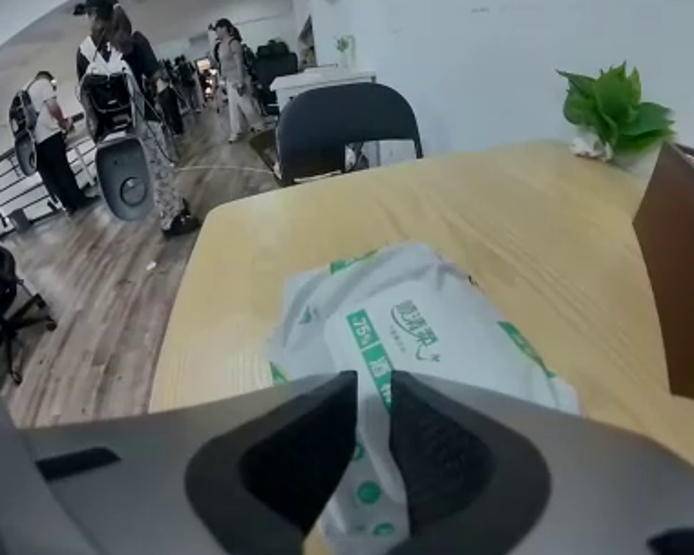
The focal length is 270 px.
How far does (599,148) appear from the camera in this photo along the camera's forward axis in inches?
11.88

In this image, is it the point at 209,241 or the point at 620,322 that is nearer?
the point at 620,322

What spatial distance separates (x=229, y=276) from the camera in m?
0.256

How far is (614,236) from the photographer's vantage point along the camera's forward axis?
204 mm

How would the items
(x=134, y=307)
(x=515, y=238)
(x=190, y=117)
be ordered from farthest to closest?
(x=190, y=117) > (x=134, y=307) > (x=515, y=238)

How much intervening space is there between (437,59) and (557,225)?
33.95 inches

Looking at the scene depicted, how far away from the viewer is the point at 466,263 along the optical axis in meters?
0.218

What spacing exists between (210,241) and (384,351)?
0.260 m

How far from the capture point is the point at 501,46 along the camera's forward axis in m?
0.452

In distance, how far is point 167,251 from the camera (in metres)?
1.724

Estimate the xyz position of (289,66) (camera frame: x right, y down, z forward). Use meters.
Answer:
(-0.804, -2.675, 2.915)

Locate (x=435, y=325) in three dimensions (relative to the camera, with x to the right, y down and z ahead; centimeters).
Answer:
(4.4, 2.5, 13.4)

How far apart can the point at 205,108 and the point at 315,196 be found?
5.363 meters

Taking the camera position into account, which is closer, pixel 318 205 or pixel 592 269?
pixel 592 269

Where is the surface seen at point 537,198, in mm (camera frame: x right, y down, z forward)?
(225, -89, 271)

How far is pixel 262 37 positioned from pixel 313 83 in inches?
139.30

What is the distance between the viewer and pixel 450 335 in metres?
0.130

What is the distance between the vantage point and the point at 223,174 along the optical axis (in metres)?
2.617

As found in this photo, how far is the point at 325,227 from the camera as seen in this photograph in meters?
0.290

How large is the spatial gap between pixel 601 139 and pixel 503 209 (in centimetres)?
25.9

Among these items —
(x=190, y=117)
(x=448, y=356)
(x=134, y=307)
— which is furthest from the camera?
(x=190, y=117)

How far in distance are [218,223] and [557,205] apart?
41.4cm

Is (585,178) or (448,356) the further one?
(585,178)
